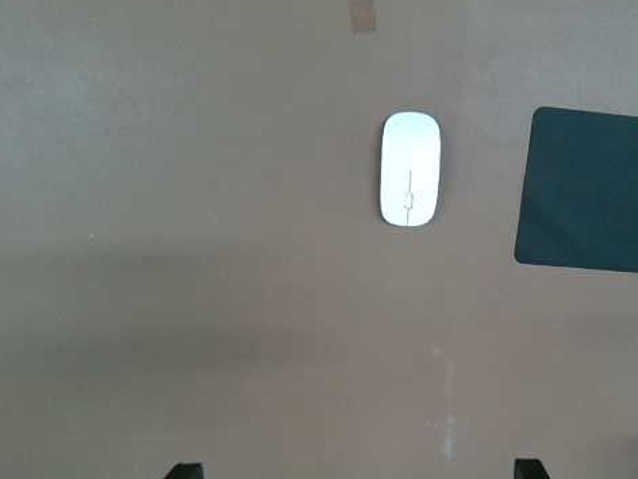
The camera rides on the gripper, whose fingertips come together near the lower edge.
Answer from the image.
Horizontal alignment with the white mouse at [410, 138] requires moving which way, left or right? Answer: right
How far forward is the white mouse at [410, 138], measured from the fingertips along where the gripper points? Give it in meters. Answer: 0.369
